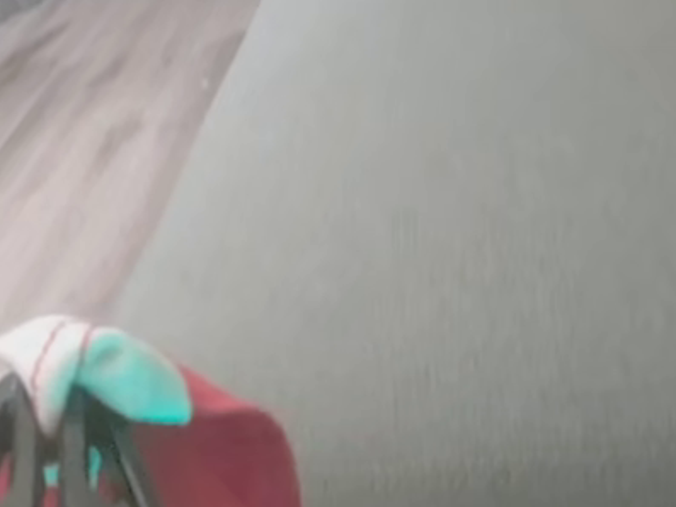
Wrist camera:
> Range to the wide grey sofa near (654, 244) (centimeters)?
It's about 52.6 cm away.
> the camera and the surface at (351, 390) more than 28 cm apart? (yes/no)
yes
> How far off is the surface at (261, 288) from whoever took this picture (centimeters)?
I'd estimate 59.5 cm.
